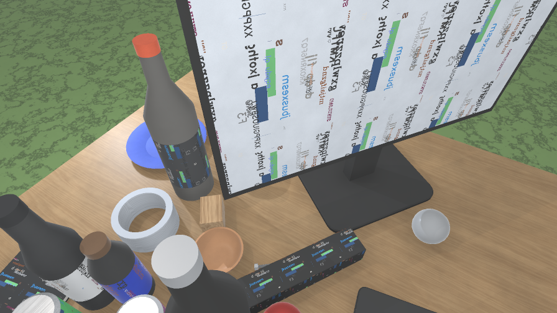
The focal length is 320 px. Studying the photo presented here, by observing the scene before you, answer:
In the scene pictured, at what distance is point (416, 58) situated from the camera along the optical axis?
0.428 metres

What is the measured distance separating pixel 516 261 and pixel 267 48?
51.7cm

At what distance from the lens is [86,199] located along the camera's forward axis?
1.975ft

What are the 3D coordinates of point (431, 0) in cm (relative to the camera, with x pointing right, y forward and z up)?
(17.6, 36.9, 18.0)

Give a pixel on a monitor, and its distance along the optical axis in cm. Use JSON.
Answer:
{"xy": [347, 89], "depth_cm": 41.8}

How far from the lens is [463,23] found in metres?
0.416

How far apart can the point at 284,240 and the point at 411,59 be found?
33.9cm

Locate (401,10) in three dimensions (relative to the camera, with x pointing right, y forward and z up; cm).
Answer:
(14.0, 36.2, 16.6)

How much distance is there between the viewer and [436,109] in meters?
0.535

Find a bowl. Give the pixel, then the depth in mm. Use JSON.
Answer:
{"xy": [220, 248], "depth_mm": 528}

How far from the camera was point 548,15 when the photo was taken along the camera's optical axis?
0.476 m

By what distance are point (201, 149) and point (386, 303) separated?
0.370m

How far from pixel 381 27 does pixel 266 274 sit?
1.187 ft

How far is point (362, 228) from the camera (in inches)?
21.86

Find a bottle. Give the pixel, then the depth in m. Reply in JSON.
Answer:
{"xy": [52, 253], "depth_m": 0.363}

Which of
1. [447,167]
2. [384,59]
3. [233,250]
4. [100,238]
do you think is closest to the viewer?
[100,238]

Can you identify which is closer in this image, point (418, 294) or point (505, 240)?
point (418, 294)

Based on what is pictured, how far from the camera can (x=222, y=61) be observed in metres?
0.320

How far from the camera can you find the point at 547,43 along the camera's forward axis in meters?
2.153

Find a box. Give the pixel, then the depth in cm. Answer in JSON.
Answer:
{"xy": [301, 269], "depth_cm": 46.9}
